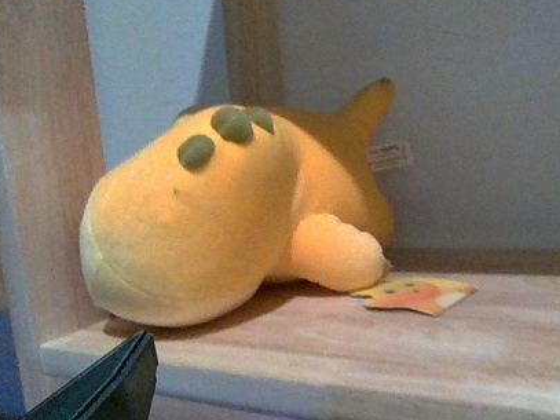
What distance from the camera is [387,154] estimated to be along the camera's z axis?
437mm

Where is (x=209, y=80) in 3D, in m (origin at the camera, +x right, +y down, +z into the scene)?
(-0.074, -0.139, 0.608)

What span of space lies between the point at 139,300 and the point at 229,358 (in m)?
0.06

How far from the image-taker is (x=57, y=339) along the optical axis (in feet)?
1.07

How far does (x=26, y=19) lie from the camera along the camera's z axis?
320 mm

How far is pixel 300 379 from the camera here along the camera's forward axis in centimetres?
22.7

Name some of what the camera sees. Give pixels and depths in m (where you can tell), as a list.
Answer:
- upright post (33, 130): 0.321 m
- wooden shelf (479, 354): 0.227 m
- orange-yellow plush toy (227, 219): 0.288 m
- wall (551, 58)

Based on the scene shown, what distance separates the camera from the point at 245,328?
0.30 m

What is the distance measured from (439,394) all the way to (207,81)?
483mm

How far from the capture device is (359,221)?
1.242ft

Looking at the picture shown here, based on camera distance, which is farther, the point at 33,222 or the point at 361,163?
the point at 361,163

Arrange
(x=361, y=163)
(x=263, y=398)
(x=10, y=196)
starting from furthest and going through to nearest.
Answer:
1. (x=361, y=163)
2. (x=10, y=196)
3. (x=263, y=398)

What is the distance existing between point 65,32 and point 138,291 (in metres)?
0.16

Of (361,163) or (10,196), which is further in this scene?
(361,163)

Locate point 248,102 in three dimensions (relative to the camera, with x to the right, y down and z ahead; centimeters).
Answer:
(-2.8, -9.8, 51.0)

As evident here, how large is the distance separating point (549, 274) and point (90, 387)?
342 mm

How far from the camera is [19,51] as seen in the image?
316 millimetres

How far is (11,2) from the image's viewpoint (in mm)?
313
